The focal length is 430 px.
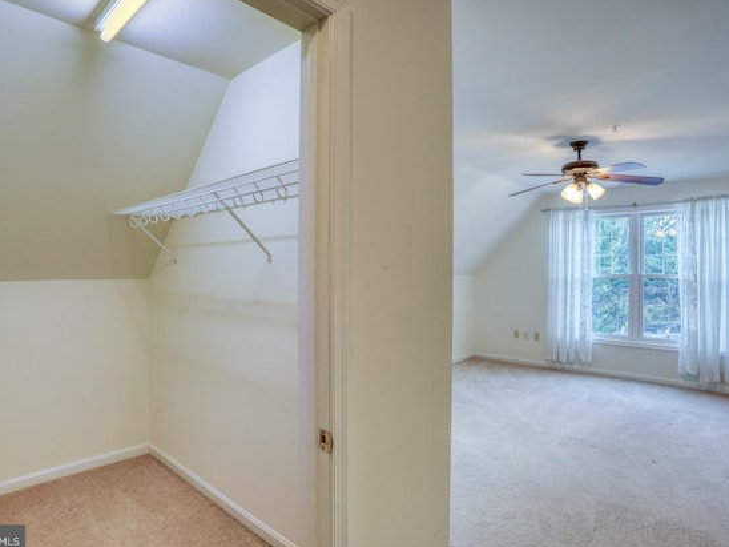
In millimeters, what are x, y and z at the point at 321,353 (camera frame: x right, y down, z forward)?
(-104, 190, 1021)

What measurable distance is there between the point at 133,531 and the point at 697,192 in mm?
5912

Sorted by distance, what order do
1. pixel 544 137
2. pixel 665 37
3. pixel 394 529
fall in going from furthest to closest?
pixel 544 137, pixel 665 37, pixel 394 529

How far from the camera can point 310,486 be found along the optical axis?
1051mm

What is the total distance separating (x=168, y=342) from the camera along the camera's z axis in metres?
2.81

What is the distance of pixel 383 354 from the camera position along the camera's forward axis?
1154mm

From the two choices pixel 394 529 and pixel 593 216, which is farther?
pixel 593 216

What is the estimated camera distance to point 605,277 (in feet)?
17.9

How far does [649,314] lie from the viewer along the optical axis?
518 centimetres

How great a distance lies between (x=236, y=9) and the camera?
1632 mm

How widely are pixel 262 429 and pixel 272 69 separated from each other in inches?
67.2

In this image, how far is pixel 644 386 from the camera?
4.88 metres

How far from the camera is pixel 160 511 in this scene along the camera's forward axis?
7.47 feet

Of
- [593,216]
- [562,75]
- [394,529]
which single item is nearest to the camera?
[394,529]

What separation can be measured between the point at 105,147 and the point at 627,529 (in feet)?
10.8

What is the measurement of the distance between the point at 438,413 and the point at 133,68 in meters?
2.03

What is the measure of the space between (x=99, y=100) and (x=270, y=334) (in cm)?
138

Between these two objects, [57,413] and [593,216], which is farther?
[593,216]

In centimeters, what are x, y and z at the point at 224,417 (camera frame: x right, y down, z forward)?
(-76, 77, 230)

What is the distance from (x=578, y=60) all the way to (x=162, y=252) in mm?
2690

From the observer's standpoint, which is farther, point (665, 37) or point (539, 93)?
point (539, 93)

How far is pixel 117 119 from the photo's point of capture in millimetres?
2112

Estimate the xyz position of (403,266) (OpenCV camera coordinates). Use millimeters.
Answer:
(111, -19, 1221)
